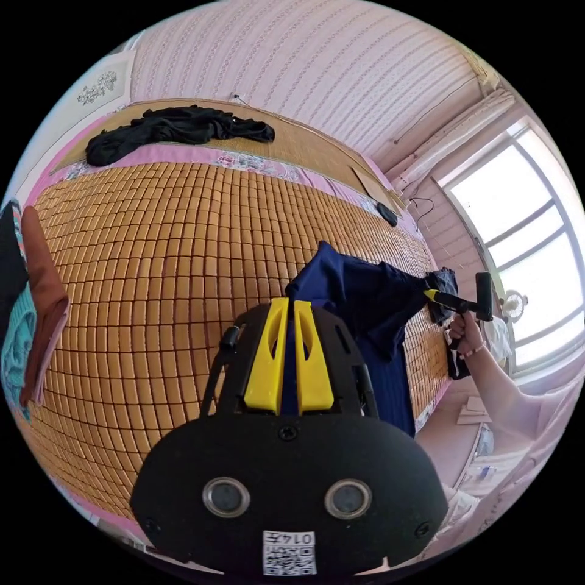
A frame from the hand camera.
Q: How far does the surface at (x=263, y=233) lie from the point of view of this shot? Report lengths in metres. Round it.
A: 0.43 meters
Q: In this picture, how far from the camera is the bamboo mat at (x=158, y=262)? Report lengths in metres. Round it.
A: 0.28 meters
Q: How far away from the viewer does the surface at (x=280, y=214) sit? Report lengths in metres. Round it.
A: 0.49 meters
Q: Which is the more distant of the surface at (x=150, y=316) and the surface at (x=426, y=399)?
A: The surface at (x=426, y=399)
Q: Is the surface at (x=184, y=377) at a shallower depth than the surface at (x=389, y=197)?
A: Yes
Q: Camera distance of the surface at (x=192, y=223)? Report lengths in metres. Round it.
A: 0.34 meters
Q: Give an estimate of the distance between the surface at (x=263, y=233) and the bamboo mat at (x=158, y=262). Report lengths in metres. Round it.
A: 0.26 meters
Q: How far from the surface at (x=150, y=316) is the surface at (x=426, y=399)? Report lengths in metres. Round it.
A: 0.98 meters
